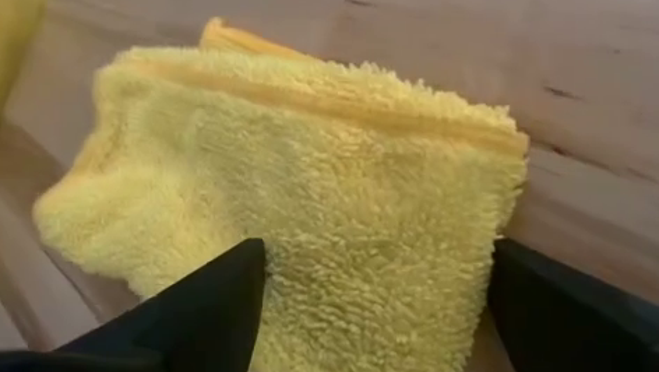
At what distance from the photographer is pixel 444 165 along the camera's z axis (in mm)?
98

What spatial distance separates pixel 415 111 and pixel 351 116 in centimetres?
1.5

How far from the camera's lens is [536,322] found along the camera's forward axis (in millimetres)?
83

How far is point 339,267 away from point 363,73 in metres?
0.046

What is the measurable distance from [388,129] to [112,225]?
97mm

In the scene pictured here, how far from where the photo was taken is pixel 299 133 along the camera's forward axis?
0.359ft

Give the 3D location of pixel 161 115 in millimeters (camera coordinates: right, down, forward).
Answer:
(-53, -22, 143)

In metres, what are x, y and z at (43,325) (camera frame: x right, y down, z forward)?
(-0.130, 0.063, 0.206)

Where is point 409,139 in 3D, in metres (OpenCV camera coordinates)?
(0.018, -0.010, 0.101)

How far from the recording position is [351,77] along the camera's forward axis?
10.8cm

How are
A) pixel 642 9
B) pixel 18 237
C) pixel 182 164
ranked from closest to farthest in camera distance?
pixel 642 9 → pixel 182 164 → pixel 18 237

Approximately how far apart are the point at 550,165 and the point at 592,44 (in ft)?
0.091

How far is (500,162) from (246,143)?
6.3 cm

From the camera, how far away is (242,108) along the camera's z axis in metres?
0.121

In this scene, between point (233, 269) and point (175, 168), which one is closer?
point (233, 269)

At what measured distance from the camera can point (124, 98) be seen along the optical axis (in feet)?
0.498

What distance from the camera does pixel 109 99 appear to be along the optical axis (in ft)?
0.511

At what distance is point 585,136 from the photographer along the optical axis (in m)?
0.095

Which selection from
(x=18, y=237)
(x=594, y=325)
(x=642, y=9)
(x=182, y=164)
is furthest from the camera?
(x=18, y=237)

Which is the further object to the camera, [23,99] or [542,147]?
[23,99]

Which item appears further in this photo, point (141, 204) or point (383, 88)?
point (141, 204)

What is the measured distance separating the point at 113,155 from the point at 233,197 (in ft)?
0.199

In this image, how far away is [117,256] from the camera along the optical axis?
0.141 metres
